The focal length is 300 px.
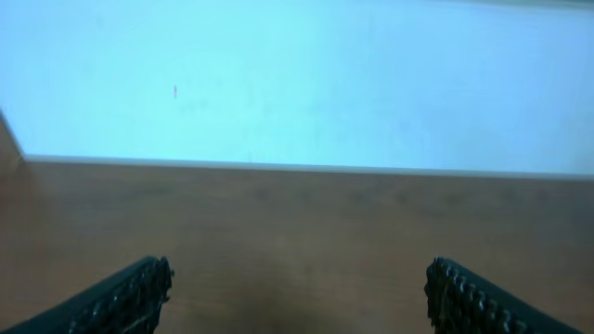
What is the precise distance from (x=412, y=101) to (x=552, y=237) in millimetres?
362

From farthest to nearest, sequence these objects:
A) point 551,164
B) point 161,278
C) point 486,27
point 551,164 > point 486,27 > point 161,278

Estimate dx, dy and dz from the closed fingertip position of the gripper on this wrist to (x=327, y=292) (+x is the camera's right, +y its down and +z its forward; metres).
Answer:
(0.041, 0.146, 0.336)

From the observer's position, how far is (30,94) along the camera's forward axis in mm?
578

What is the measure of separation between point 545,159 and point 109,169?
100.6 centimetres

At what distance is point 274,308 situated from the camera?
15.99 inches

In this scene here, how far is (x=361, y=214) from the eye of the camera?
0.573 meters

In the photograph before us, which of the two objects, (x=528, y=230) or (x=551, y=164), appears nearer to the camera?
(x=528, y=230)

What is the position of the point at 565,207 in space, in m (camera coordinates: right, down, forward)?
(0.564, 0.084, 0.631)

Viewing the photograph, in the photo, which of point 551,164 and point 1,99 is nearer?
point 1,99

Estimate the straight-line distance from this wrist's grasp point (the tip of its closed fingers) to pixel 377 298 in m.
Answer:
0.383

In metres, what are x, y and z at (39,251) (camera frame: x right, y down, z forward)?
(-0.397, 0.129, 0.456)

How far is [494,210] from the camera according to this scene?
610mm

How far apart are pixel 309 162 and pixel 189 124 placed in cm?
26.8

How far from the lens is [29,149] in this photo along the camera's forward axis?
0.644m

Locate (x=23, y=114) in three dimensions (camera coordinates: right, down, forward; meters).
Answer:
(-0.555, -0.107, 0.600)

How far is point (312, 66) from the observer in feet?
1.853

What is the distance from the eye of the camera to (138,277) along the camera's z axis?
0.262 ft

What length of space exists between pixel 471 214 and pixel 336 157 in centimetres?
29.4

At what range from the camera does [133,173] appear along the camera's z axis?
0.629 meters

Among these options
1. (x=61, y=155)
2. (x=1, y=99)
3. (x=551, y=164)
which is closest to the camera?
(x=1, y=99)

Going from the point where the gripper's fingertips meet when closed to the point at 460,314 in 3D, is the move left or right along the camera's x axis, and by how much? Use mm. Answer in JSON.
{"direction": "right", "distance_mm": 44}

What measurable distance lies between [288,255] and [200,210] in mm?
191

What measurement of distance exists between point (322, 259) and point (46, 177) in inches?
22.61

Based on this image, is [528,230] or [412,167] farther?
[412,167]

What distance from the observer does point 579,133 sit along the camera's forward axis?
0.685 m

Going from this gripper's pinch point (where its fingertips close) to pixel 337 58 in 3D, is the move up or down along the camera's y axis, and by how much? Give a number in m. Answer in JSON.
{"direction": "up", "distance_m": 0.235}
